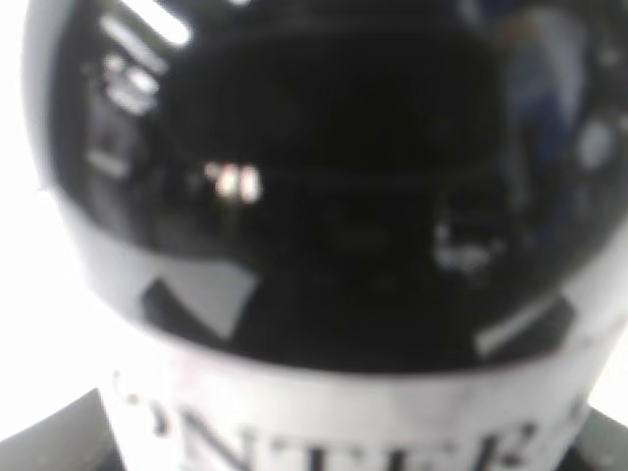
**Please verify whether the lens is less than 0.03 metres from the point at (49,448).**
No

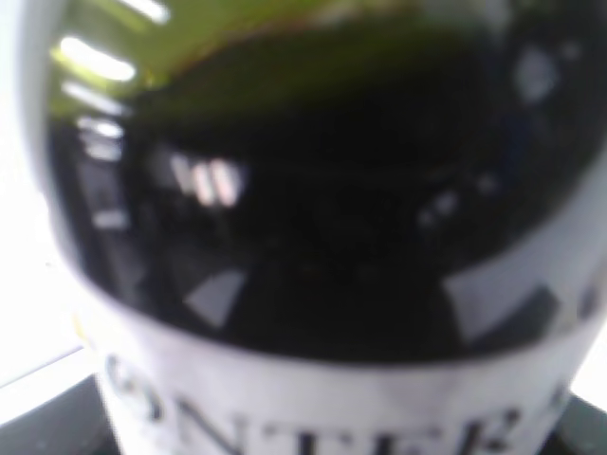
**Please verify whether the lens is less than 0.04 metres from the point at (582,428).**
No

